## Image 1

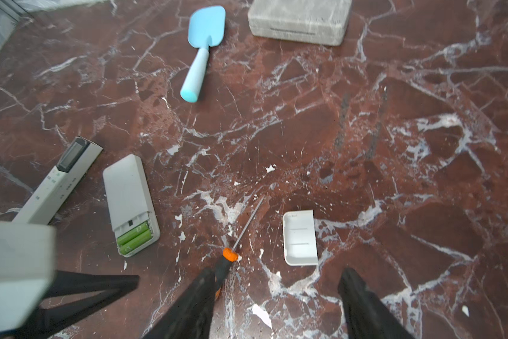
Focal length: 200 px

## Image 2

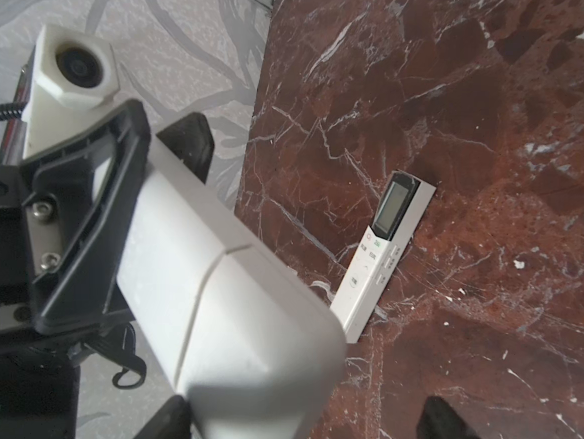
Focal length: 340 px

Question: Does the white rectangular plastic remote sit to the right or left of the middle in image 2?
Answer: Right

